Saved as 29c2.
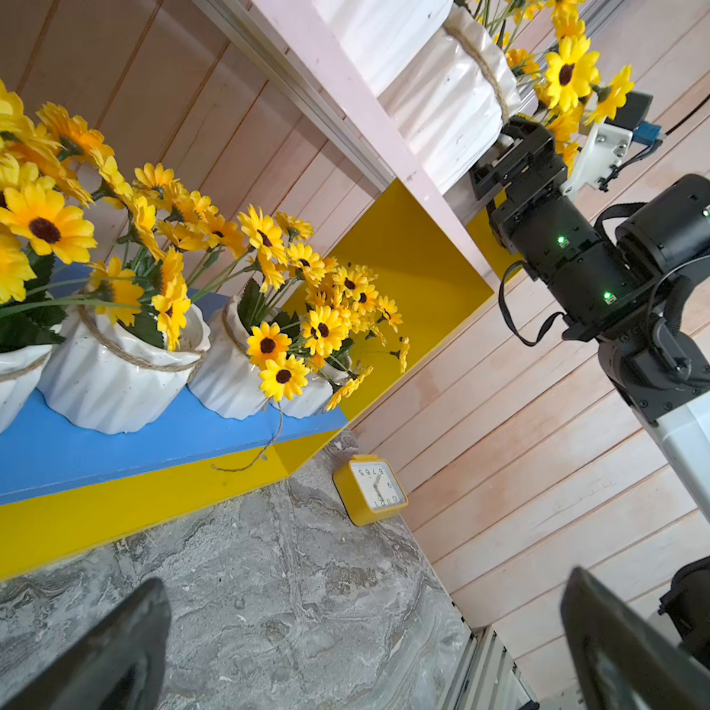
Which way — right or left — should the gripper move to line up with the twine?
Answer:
left
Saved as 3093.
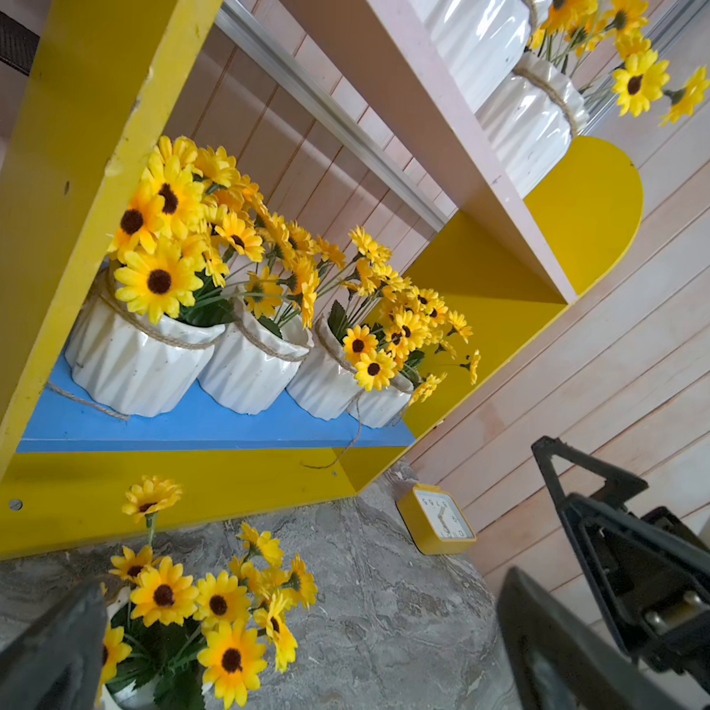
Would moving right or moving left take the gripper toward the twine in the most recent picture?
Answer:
left
